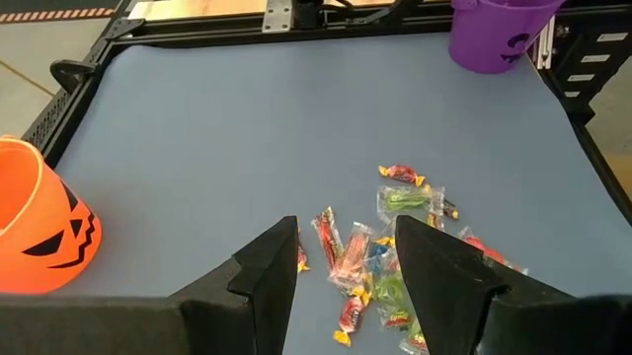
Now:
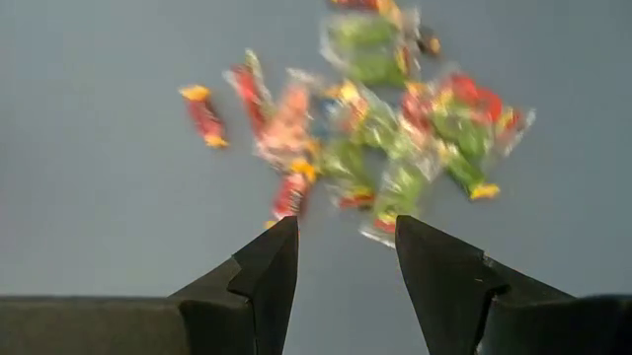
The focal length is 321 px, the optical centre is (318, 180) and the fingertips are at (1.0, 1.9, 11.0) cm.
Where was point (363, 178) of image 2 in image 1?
[403, 307]
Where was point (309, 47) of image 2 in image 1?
[369, 207]
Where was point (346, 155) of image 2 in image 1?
[391, 288]
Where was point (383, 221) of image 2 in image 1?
[417, 340]
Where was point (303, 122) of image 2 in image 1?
[362, 261]
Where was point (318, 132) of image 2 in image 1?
[372, 269]
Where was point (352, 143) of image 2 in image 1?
[396, 279]
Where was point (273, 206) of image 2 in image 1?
[339, 320]
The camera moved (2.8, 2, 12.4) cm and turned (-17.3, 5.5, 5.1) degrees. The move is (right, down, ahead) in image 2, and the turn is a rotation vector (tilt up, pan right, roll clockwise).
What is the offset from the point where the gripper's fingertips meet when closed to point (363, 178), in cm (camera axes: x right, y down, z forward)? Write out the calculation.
Match in image 1: (403, 307)
Lens distortion: small
Without the rotation = (403, 307) rotated by (17.3, -5.5, -5.1) degrees = (372, 197)
Disparity in y = 197 − 178 = 19 px
Pixels from centre = 197 − 180 = 17 px
Depth = (focal length × move down − pixels from centre × move ahead) / disparity = (321 × 2 − 17 × 12.4) / 19 = (642 − 210.8) / 19 = 431.2 / 19 = 22.7 cm
Right of the camera = (x − centre x) × depth / focal length = (363 − 318) × 22.7 / 321 = 3.2 cm
Down from the camera = (y − centre y) × depth / focal length = (178 − 180) × 22.7 / 321 = -0.1 cm
Offset = (right, down, depth) − fingertips = (3.2, -0.1, 22.7) − (1.0, 1.9, 11.0) = (2.2, -2.0, 11.7) cm
Between the fingers? no
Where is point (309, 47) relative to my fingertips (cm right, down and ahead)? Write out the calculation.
Match in image 1: (369, 207)
Lens distortion: small
Without the rotation = (369, 207) rotated by (17.3, -5.5, -5.1) degrees = (336, 106)
Disparity in y = 106 − 47 = 59 px
Pixels from centre = 106 − 180 = -74 px
Depth = (focal length × move down − pixels from centre × move ahead) / disparity = (321 × 2 − (-74) × 12.4) / 59 = (642 − (-917.6)) / 59 = 1559.6 / 59 = 26.4 cm
Right of the camera = (x − centre x) × depth / focal length = (309 − 318) × 26.4 / 321 = -0.7 cm
Down from the camera = (y − centre y) × depth / focal length = (47 − 180) × 26.4 / 321 = -10.9 cm
Offset = (right, down, depth) − fingertips = (-0.7, -10.9, 26.4) − (1.0, 1.9, 11.0) = (-1.7, -12.8, 15.4) cm
Between the fingers? no
